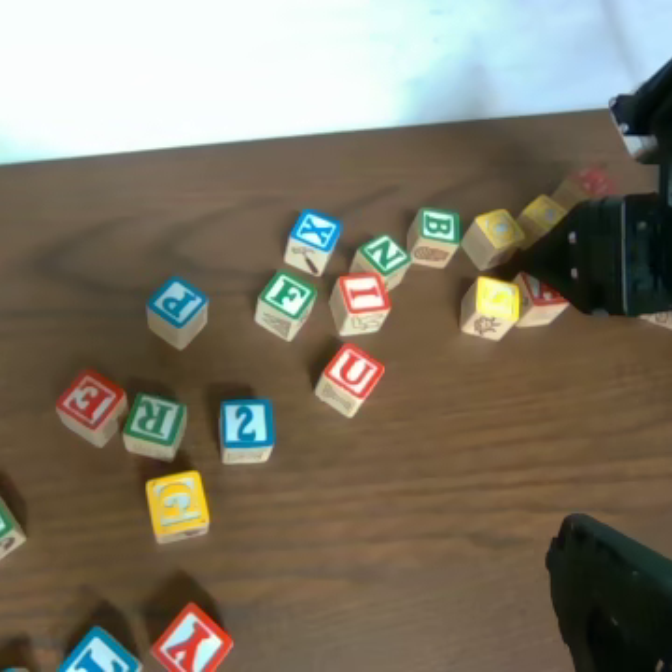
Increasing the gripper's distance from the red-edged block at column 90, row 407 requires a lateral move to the right.
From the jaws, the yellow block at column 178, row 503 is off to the left as seen in the photo.
